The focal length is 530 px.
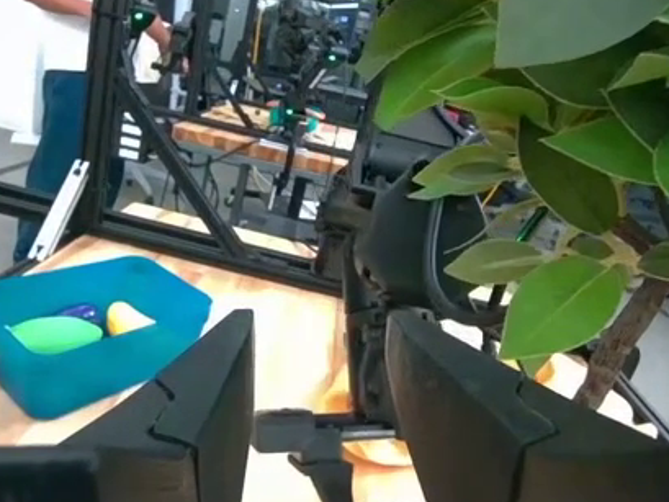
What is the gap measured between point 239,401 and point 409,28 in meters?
0.112

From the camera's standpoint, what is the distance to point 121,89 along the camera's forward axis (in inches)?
26.97

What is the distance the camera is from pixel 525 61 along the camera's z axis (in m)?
0.088

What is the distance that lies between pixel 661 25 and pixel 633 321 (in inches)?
4.26

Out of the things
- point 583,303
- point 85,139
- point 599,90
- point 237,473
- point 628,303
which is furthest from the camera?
point 85,139

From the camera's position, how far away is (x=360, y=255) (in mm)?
354

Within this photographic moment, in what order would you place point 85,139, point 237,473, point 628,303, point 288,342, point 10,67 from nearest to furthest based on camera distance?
1. point 237,473
2. point 628,303
3. point 288,342
4. point 85,139
5. point 10,67

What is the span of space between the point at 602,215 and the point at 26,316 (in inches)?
19.21

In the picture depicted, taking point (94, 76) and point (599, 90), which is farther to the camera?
point (94, 76)

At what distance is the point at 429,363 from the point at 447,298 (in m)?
0.241

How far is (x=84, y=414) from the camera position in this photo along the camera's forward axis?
41.9cm

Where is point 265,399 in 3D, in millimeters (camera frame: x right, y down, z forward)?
(-66, 141, 504)

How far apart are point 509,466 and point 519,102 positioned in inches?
3.41

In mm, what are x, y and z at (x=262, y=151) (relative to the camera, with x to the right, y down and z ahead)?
(-248, -339, 1797)

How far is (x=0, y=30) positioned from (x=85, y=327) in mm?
3815

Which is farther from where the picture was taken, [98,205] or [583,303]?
[98,205]

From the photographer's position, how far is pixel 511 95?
0.125 m

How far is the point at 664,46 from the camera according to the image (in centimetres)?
9.0

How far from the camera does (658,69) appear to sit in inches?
3.50

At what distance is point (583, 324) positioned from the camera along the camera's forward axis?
0.393 feet

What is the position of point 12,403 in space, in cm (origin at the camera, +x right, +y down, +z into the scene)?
(-25.9, 12.2, 40.5)

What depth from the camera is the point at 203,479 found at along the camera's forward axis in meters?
0.059

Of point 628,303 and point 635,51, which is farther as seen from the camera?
point 628,303
